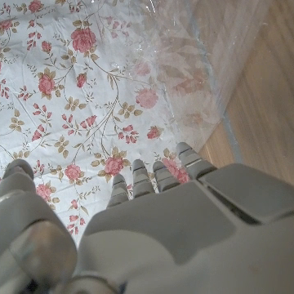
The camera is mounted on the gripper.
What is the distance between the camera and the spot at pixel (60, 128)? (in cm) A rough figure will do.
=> It's 56cm away.
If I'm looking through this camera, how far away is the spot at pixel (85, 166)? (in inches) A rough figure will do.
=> About 21in from the camera.
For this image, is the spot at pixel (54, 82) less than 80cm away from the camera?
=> yes
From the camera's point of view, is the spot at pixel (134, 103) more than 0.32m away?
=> yes
